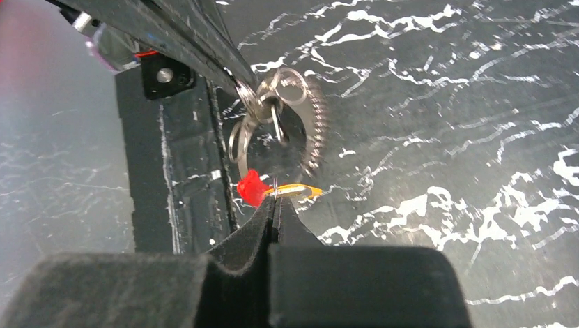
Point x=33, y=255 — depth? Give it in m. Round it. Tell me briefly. Seen from the camera, point x=33, y=255 lies at a depth of 0.38 meters.
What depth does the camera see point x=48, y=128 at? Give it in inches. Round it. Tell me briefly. The range from the camera to point x=48, y=128 is 16 inches.
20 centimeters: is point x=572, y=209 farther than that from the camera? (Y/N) Y.
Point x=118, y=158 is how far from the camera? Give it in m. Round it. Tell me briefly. The camera sees point x=118, y=158 at a depth of 0.38 meters.
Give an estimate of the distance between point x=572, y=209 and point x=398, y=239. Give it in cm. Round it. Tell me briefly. Point x=572, y=209 and point x=398, y=239 are 15 centimeters apart.
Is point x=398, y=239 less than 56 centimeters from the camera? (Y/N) Y.
